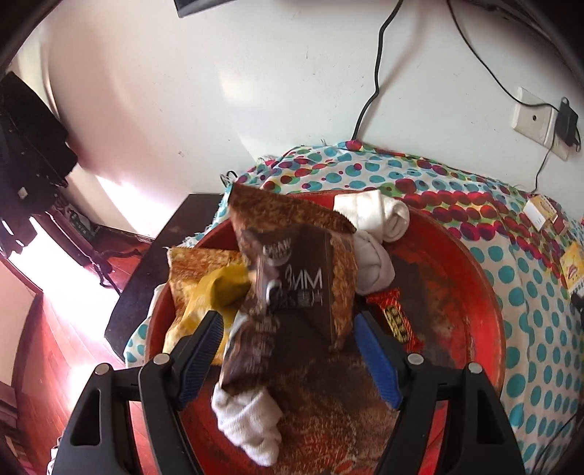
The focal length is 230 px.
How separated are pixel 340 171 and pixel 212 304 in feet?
0.901

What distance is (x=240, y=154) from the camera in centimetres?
46.9

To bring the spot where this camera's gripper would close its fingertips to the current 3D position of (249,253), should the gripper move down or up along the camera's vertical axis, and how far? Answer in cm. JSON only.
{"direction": "up", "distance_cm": 3.4}

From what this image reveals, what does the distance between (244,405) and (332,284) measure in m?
0.110

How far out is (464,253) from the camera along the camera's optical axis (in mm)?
169

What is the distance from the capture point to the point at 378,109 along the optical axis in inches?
11.45

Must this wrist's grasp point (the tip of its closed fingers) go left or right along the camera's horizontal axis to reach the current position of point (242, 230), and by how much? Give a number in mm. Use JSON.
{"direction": "left", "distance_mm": 22}

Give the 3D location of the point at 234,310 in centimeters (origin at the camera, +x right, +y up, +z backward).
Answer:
(-3.8, -4.1, -15.1)

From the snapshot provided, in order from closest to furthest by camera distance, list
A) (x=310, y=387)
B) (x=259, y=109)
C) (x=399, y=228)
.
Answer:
(x=310, y=387)
(x=399, y=228)
(x=259, y=109)

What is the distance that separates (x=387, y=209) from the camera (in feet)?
0.620

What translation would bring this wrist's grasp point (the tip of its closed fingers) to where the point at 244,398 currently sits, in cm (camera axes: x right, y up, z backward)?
(-3.2, -7.3, -0.8)

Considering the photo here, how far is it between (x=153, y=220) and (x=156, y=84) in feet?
2.248

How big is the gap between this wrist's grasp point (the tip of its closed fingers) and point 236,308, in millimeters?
43

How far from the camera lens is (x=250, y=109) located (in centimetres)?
36.5

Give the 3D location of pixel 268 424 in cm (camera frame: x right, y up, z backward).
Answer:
(-1.4, -12.2, -12.5)

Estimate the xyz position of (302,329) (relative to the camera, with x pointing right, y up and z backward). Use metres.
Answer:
(0.008, -0.042, -0.119)

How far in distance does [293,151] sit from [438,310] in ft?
1.139

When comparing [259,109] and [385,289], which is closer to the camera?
[385,289]

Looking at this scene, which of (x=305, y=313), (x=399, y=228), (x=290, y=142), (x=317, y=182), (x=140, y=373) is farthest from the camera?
(x=290, y=142)

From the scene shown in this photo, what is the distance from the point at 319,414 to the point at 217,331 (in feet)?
0.403

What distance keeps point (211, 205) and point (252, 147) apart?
0.210 meters

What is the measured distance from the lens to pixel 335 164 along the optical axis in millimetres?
328

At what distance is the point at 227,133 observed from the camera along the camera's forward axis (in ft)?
1.409

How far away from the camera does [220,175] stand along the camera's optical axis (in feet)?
1.785

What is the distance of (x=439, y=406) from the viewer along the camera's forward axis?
0.125 meters

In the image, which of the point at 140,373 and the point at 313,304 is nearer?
the point at 140,373
